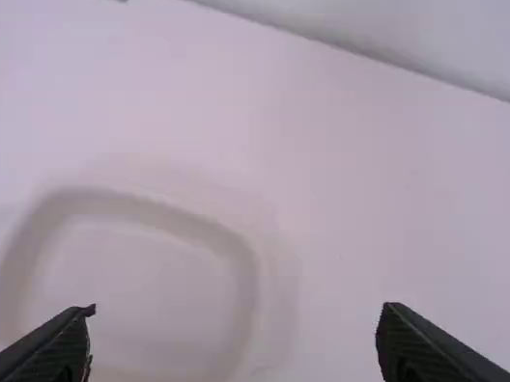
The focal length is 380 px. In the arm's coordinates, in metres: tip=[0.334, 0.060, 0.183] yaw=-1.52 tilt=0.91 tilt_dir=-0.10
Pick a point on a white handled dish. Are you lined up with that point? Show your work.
White handled dish: at (122, 242)
Spot straight below the gripper: (185, 353)
Error right in the image ≈ -0.057 m
Error up in the image ≈ 0.085 m
Image right, in the arm's axes = (cos(yaw), sin(yaw)) = (cos(-1.52), sin(-1.52)) = (0.051, -0.999)
Image up, in the arm's axes = (-sin(yaw), cos(yaw)) = (0.999, 0.051)
Move = error right × image right + error up × image up = -0.057 × (0.051, -0.999) + 0.085 × (0.999, 0.051) = (0.082, 0.061) m
Goal = tip + move = (0.334, 0.060) + (0.082, 0.061) = (0.416, 0.121) m
Distance to move = √(0.082² + 0.061²) = 0.102 m
Lined up (within 0.02 m)? 0.102 ≥ 0.02, so no
